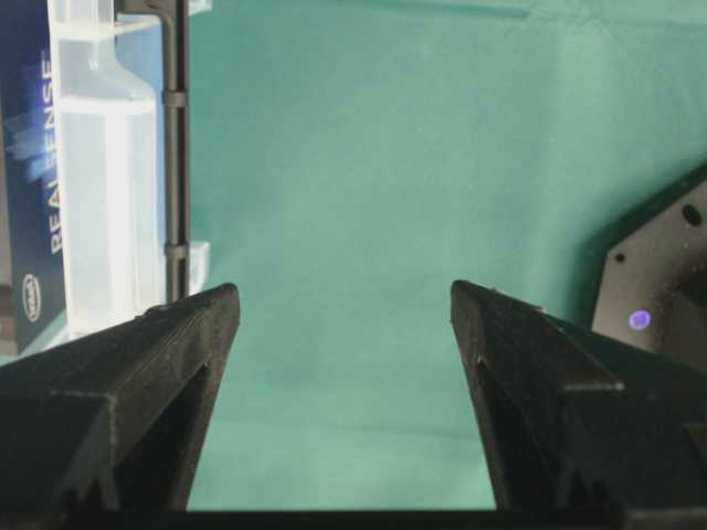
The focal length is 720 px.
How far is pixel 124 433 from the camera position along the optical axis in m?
0.10

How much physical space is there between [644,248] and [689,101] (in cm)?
7.6

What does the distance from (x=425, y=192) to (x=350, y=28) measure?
0.09 metres

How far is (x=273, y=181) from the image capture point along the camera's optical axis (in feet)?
1.24

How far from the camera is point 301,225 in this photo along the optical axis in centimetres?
38.6

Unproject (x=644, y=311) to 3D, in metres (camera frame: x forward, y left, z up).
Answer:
(0.373, -0.154, -0.019)

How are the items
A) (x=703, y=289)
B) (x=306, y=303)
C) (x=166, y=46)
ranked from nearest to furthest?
(x=166, y=46)
(x=703, y=289)
(x=306, y=303)

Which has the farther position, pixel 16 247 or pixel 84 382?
pixel 16 247

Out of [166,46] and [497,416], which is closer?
[497,416]

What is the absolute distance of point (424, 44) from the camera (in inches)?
13.86

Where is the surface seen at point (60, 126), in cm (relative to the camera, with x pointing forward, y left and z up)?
(20.7, 8.3, 4.3)

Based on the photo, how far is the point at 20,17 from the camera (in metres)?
0.26

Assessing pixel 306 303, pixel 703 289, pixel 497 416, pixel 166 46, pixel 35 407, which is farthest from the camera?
pixel 306 303

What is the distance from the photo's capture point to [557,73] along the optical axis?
35.4 cm

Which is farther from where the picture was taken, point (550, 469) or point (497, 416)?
point (497, 416)

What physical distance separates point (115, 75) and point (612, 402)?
0.17 m

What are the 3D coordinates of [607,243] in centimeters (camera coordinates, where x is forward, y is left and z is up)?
(38.3, -13.8, 1.7)

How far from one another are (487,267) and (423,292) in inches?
1.47

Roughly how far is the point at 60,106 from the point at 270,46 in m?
0.17

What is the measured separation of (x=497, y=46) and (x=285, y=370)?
0.691 feet

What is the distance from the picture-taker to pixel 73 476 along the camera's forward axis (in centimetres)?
8.0

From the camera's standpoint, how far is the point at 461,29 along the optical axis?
349mm

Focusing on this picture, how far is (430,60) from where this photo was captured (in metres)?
0.35
